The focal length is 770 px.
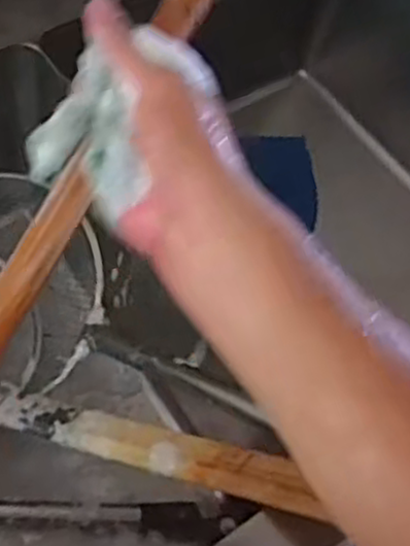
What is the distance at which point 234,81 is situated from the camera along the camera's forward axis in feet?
3.91

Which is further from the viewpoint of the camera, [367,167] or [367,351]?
[367,167]

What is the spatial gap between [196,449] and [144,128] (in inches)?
11.99

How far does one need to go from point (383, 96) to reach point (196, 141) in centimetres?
77.2

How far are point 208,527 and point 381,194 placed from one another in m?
0.53

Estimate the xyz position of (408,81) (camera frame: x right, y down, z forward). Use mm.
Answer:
(271, -257, 1037)

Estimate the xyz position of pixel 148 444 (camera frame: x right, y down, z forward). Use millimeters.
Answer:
(-46, 136, 631)

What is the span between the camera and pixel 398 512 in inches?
13.39

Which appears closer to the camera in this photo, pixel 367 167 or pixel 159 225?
pixel 159 225

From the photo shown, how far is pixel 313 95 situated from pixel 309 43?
0.07 m

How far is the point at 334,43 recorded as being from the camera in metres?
1.07

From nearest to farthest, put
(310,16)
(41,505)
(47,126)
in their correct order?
(47,126) → (41,505) → (310,16)

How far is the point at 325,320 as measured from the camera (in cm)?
35.6

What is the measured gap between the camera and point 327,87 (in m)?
1.12

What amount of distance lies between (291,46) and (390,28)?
16.4 centimetres

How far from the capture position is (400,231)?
1.11 metres

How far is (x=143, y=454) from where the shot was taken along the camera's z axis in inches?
24.49

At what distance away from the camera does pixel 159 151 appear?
374 millimetres

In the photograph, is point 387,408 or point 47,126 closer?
point 387,408

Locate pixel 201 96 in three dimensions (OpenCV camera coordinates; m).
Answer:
(-0.002, -0.091, 0.390)

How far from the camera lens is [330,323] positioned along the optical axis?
355 millimetres

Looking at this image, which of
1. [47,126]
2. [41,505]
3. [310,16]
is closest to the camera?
[47,126]

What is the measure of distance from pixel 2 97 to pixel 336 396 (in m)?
0.58
